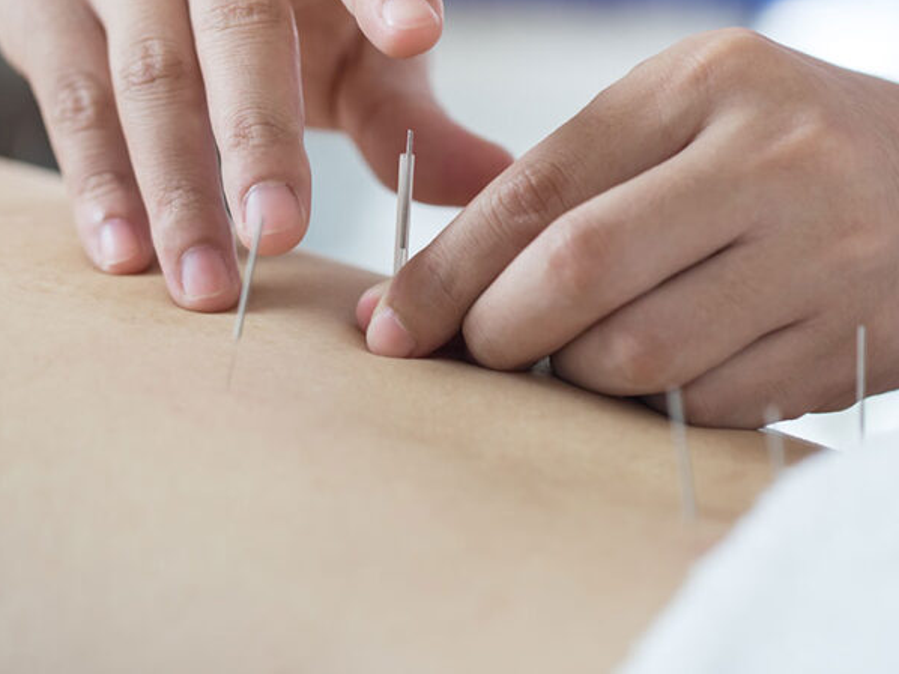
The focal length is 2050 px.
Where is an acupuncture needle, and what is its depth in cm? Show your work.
Position in the image: (245, 292)
Edge pixels: (227, 387), (260, 214)
Span in pixels = sqrt((260 - 227)^2 + (387 - 214)^2) = 176 px
Real span: about 3.4 cm
Distance from the camera = focal length * real span / span in pixels = 2050 * 3.4 / 176 = 39.6 cm
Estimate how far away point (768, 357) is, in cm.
39.9
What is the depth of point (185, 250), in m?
0.42
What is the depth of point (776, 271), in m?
0.39
